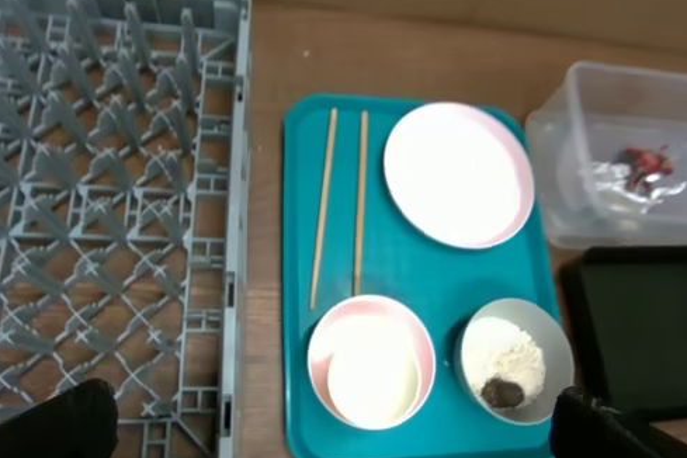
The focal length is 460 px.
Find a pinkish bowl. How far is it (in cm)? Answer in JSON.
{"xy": [332, 336], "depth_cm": 43.7}
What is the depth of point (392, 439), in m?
0.444
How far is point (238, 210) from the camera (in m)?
0.385
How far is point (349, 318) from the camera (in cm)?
43.8
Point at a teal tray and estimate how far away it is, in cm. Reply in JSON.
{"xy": [444, 280], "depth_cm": 50.4}
